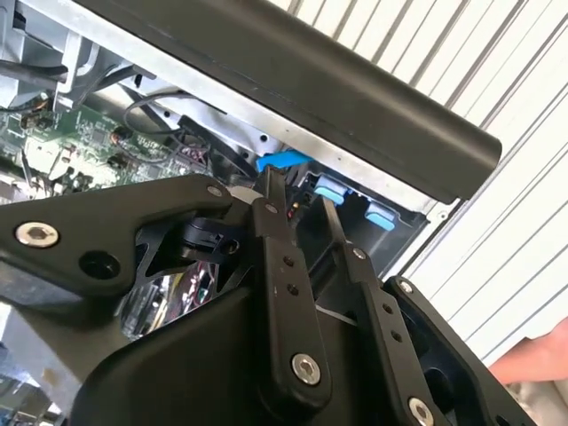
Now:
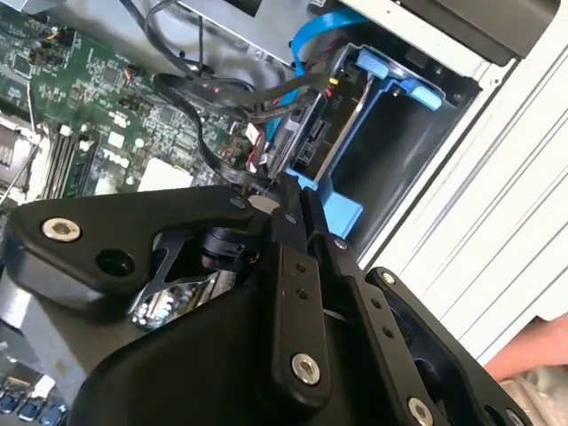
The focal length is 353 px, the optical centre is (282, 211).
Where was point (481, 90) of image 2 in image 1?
[429, 222]
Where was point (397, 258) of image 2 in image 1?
hidden
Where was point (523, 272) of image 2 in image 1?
[500, 311]
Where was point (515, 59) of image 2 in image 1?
[459, 199]
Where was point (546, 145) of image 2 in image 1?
[523, 199]
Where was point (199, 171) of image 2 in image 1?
hidden
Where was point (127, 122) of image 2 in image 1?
[117, 177]
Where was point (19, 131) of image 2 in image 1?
[15, 185]
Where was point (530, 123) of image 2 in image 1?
[508, 180]
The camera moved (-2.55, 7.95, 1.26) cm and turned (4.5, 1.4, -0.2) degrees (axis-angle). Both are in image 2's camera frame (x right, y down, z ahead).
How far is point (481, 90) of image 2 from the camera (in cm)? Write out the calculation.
Match in image 1: (429, 222)
Lens distortion: small
Without the rotation = (429, 222) rotated by (-4.5, -1.4, 0.2) degrees = (420, 250)
Shift in y = 250 - 90 = 160 px
Pixels from centre = 250 - 211 = 39 px
Depth = (focal length × move down - pixels from centre × move ahead) / shift = (353 × 7.95 - 39 × 1.26) / 160 = (2806.35 - 49.14) / 160 = 2757.21 / 160 = 17.2 cm
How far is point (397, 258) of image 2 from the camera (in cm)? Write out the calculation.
Match in image 1: hidden, so can't triangulate
Depth ≈ 39.2 cm
